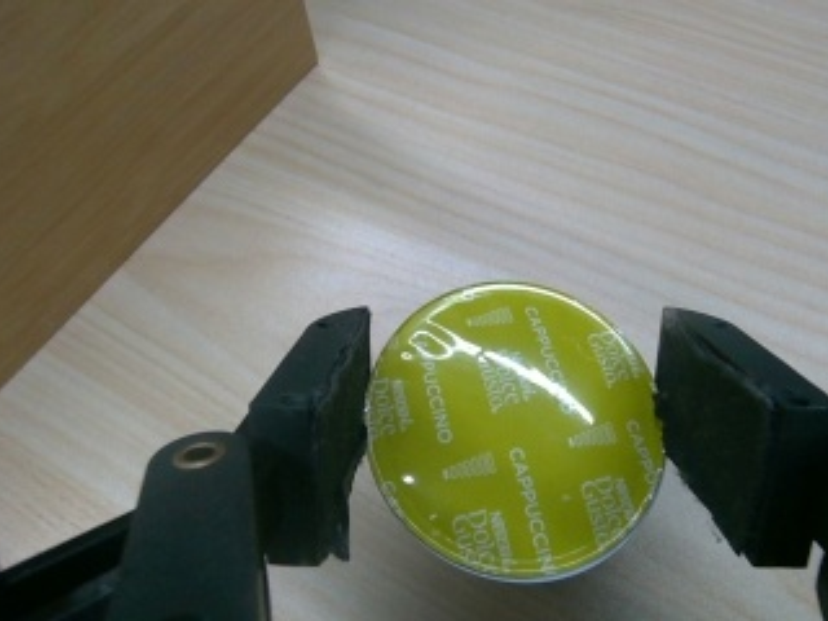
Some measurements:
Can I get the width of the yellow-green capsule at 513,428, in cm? 4.4 cm
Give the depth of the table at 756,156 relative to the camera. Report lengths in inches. 7.2 in
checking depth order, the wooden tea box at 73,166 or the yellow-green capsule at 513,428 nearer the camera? the yellow-green capsule
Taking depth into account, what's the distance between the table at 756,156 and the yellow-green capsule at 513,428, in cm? 14.9 cm
